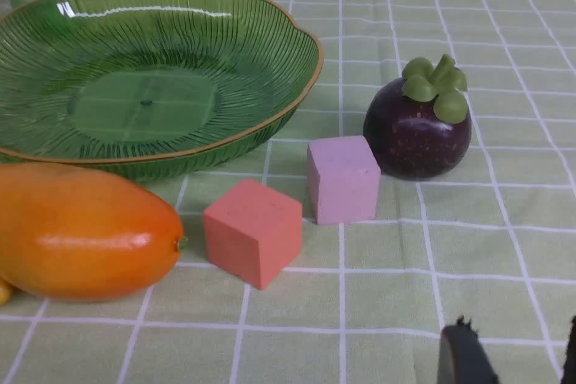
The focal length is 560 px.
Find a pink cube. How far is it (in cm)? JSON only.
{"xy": [342, 163], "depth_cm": 29.6}
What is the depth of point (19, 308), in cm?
27.1
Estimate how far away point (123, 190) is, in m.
0.252
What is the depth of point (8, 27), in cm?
40.8
